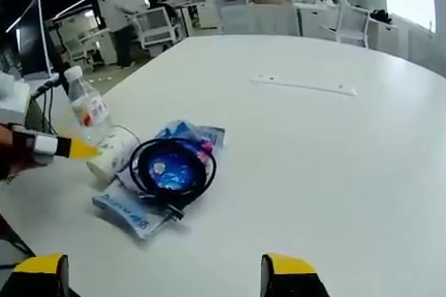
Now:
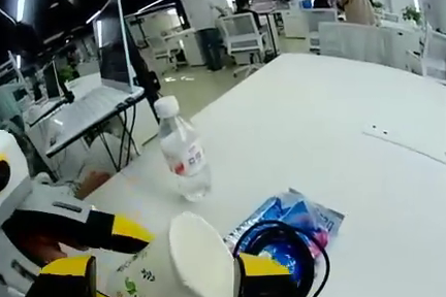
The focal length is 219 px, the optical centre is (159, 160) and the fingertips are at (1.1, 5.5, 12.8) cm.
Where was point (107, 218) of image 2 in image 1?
[33, 136]
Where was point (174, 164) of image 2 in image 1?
[83, 117]
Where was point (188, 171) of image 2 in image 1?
[94, 121]
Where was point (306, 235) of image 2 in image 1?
[191, 145]
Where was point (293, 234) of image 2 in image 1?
[175, 144]
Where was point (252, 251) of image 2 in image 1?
[143, 163]
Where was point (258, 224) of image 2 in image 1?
[146, 143]
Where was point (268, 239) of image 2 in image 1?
[156, 152]
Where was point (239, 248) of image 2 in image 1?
[134, 161]
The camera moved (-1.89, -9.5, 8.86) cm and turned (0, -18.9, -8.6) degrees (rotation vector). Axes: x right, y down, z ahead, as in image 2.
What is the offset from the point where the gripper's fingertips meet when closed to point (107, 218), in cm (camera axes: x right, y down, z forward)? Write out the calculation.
In image 1: (33, 136)
Lens distortion: too large to triangulate
Depth ≈ 16.9 cm
Right of the camera ≈ -4.2 cm
Down from the camera ≈ 4.7 cm
From the fingertips = (right, down, depth) - fingertips = (-4.2, 4.7, 16.9) - (1.1, 5.5, 12.8) = (-5.3, -0.8, 4.1) cm
Between the fingers? no
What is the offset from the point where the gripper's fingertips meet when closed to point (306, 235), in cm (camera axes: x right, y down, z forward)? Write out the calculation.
In image 1: (191, 145)
Lens distortion: too large to triangulate
Depth ≈ 20.4 cm
Right of the camera ≈ 17.3 cm
Down from the camera ≈ 8.9 cm
From the fingertips = (right, down, depth) - fingertips = (17.3, 8.9, 20.4) - (1.1, 5.5, 12.8) = (16.2, 3.4, 7.6) cm
Between the fingers? no
